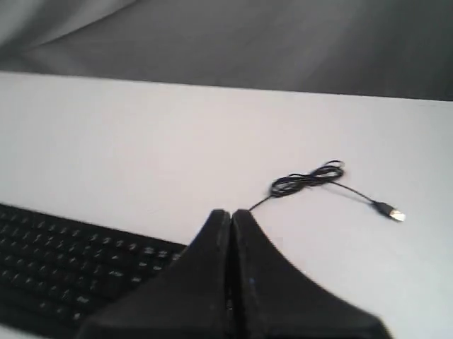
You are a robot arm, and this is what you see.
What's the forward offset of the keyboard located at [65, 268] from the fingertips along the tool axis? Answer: 26.7 centimeters.
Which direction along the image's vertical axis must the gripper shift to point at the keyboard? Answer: Down.
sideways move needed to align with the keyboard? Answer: Left 20.1 centimeters.
